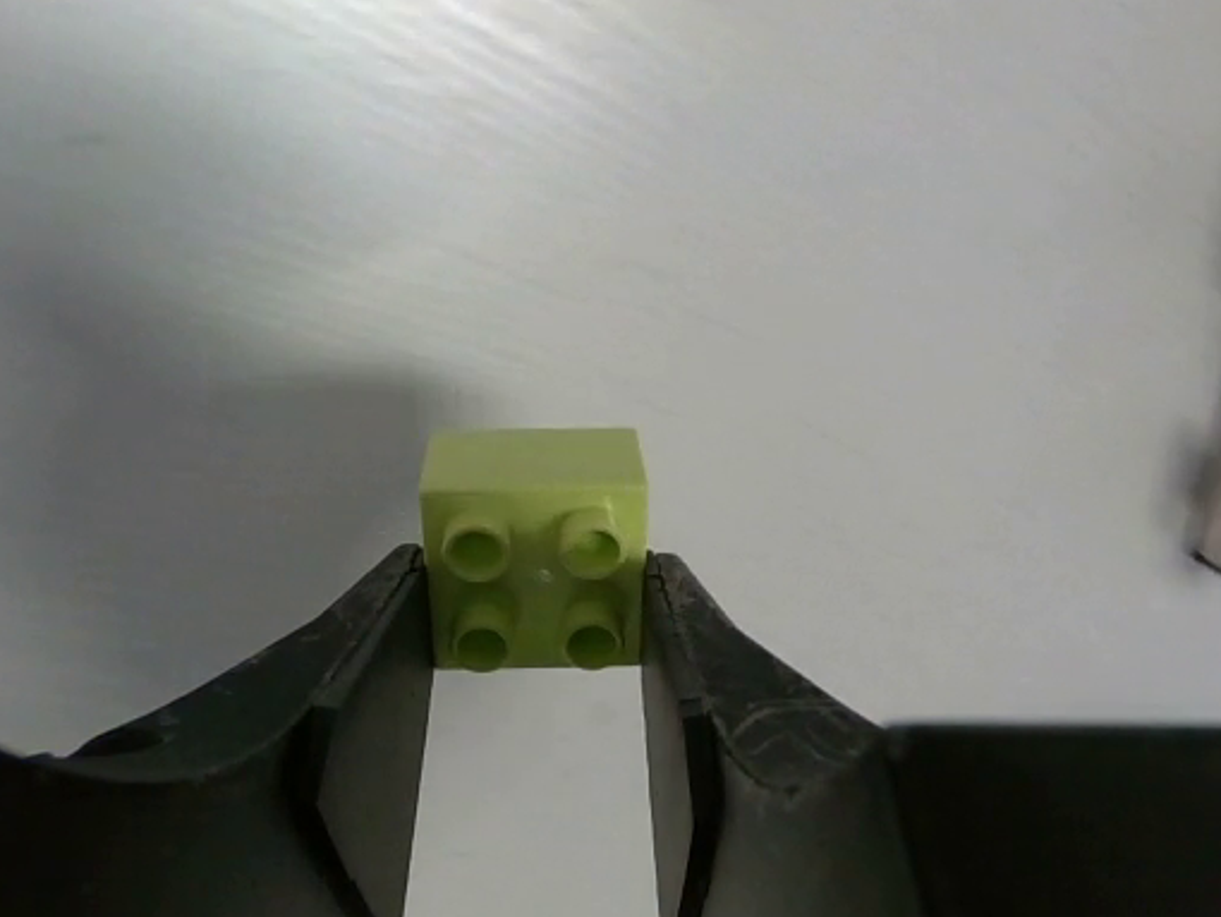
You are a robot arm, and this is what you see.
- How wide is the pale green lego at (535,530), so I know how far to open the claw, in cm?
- 3.1cm
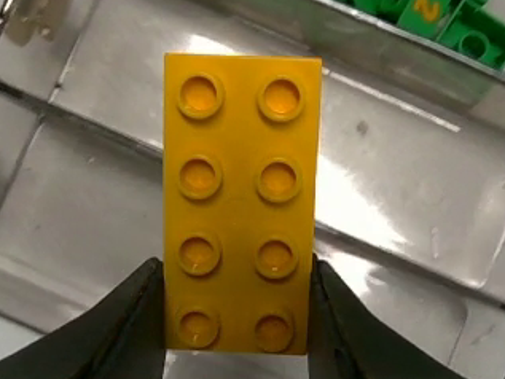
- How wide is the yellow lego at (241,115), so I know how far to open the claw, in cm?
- 3.1cm
